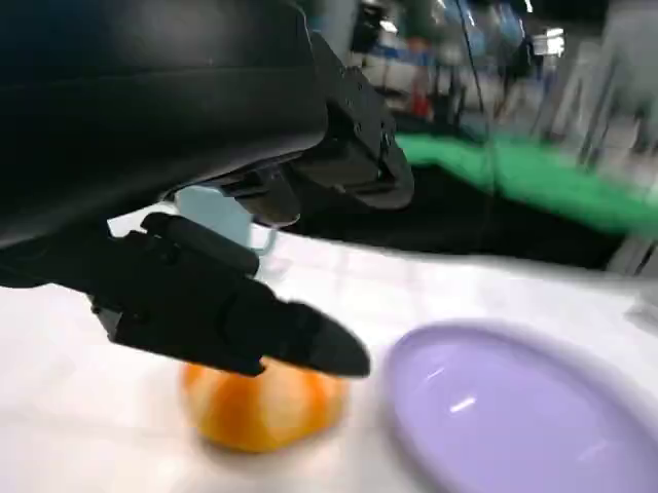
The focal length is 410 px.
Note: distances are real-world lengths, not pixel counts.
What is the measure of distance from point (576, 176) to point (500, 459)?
702 mm

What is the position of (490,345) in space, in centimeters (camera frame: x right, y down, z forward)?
(13.6, 8.5, 35.2)

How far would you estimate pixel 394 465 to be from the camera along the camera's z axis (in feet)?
0.804

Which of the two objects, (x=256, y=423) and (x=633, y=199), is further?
(x=633, y=199)

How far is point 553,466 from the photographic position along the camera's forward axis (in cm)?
25.1

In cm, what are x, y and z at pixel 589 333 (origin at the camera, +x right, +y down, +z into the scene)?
(27.7, 9.3, 43.6)

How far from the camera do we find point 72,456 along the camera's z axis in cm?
21.8

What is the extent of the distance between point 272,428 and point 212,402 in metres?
0.038

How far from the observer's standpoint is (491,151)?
0.848m

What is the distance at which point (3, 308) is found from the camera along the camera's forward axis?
12.49 inches

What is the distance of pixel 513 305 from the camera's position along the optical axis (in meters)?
0.469

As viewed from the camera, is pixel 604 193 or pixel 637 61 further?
pixel 637 61

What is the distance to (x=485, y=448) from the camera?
0.257 metres

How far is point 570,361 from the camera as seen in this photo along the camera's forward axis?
33.3 centimetres

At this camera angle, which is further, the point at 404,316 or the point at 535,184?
the point at 535,184

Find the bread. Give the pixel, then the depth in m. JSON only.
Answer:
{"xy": [261, 406], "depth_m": 0.232}

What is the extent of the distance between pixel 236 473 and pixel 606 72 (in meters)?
1.453

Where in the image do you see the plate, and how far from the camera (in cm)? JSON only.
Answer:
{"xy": [514, 410], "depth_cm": 29.3}

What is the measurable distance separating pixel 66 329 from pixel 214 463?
0.171 meters
